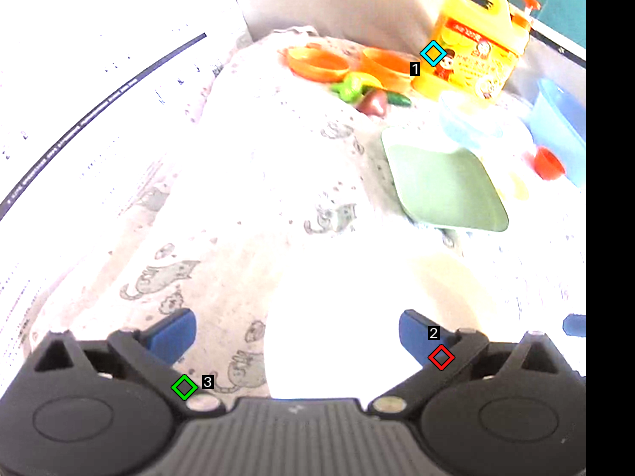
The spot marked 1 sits 40.3 cm from the camera.
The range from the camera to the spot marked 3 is 6.7 cm.
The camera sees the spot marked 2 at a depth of 7.8 cm.
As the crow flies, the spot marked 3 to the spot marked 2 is 6.8 cm.
